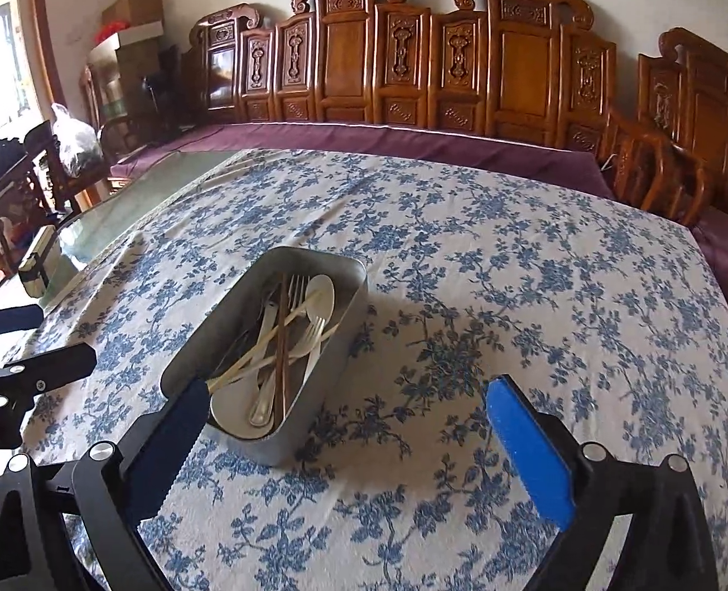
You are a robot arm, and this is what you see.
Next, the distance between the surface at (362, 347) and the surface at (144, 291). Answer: About 31.9 cm.
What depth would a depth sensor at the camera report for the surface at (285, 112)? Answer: About 136.1 cm.
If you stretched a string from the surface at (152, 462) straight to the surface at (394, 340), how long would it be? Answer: About 27.6 cm.
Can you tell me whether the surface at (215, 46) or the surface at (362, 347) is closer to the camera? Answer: The surface at (362, 347).
